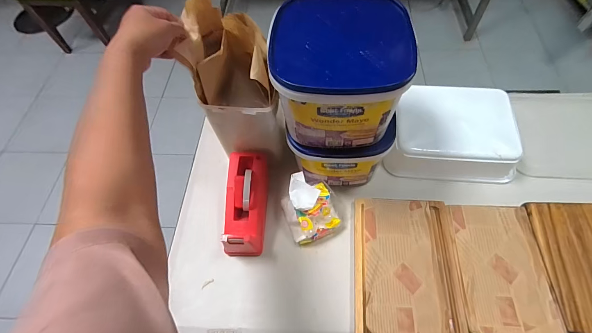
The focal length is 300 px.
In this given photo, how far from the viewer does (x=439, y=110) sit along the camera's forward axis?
64.2cm

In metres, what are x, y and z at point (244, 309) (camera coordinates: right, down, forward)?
(-0.099, 0.279, 0.604)

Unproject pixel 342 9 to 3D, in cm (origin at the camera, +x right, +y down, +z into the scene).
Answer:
(7.8, -26.2, 48.7)

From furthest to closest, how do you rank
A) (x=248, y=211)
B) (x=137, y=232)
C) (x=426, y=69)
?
(x=426, y=69)
(x=248, y=211)
(x=137, y=232)

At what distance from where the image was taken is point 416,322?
1.772 feet

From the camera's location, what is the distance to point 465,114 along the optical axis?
640 mm

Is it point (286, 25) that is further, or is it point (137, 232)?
point (286, 25)

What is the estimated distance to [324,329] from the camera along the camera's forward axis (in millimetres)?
574

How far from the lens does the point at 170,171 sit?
67.53 inches

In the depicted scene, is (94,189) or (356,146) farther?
(356,146)

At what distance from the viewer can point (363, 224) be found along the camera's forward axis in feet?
2.11

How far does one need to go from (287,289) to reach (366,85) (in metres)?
0.43

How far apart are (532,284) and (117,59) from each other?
0.76m

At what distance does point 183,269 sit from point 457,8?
2.63 metres

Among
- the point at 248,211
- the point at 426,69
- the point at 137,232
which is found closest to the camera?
the point at 137,232

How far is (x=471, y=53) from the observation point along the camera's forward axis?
194.4cm

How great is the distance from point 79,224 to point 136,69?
7.63 inches

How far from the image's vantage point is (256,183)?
2.072 feet

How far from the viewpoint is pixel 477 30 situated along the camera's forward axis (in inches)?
82.32

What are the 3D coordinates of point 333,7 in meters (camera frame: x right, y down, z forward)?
(0.063, -0.267, 0.491)

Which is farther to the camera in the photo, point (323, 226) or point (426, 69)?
point (426, 69)

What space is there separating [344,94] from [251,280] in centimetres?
43.0

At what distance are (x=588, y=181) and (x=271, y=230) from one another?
2.580 ft
